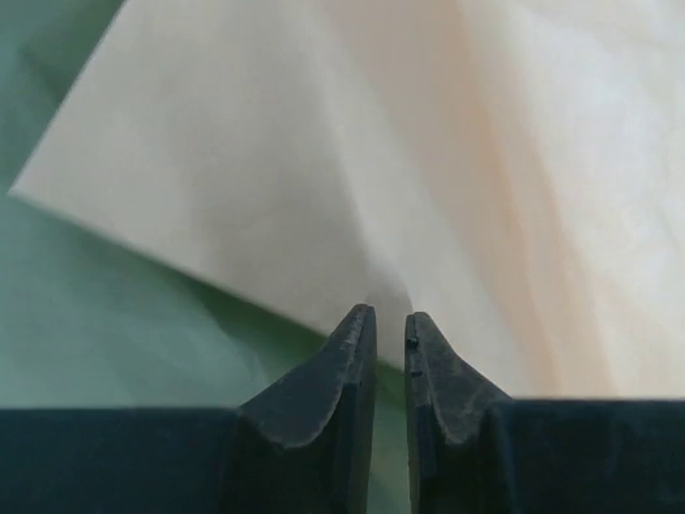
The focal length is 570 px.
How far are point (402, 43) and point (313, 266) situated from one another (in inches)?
3.51

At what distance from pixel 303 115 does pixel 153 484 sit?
17.6cm

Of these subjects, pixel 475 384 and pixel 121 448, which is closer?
pixel 121 448

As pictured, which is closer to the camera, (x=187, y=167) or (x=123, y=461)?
(x=123, y=461)

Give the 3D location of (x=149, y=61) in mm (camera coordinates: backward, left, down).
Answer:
(-196, 65, -66)

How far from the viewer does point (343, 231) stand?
0.205 meters

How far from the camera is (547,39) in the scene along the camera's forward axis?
215 millimetres

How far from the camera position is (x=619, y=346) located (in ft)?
0.792

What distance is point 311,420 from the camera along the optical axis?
0.077 metres

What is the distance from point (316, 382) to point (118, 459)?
6.2 cm

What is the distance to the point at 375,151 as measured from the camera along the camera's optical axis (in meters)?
0.204

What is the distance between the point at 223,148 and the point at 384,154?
5.7 centimetres

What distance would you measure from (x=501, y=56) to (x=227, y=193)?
0.395 ft

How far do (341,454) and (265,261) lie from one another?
5.58 inches

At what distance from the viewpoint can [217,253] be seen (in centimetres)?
21.0

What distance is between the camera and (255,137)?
7.85 inches

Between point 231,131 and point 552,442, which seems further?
point 231,131

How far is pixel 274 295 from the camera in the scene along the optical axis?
0.694 feet

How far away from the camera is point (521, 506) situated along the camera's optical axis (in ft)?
0.104

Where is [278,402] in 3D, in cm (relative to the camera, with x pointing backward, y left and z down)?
(-8.6, 0.9, 2.2)

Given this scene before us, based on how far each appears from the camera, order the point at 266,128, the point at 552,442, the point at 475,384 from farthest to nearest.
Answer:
the point at 266,128 → the point at 475,384 → the point at 552,442

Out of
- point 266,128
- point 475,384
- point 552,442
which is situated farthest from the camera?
point 266,128

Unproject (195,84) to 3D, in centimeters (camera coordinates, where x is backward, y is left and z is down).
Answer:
(-19.7, 5.0, -5.9)
